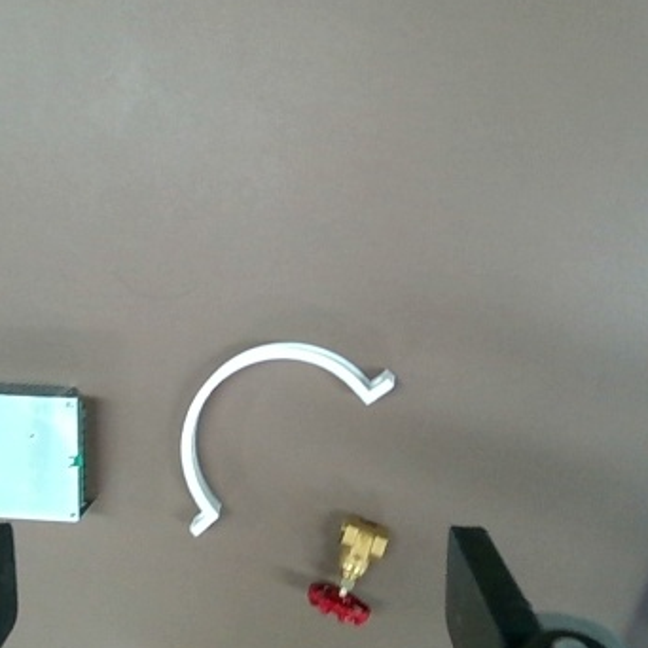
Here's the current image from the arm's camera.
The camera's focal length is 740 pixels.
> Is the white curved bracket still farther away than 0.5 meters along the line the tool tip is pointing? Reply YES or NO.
NO.
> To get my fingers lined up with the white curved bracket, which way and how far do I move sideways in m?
0.080 meters right.
